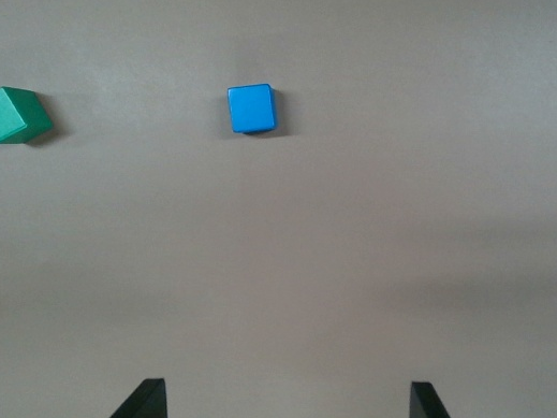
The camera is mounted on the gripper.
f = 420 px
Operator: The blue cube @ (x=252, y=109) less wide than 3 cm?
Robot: no
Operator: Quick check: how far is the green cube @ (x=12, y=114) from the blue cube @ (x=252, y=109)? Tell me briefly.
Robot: ~27.4 cm
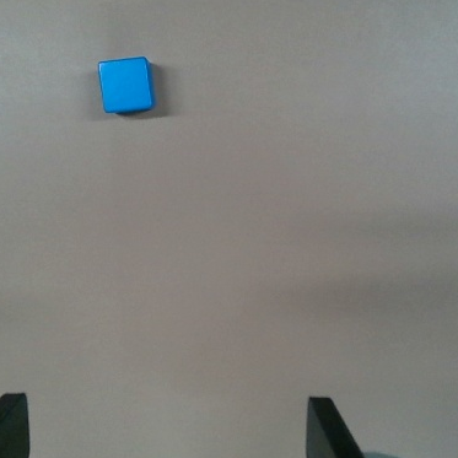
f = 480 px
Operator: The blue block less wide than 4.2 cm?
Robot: no
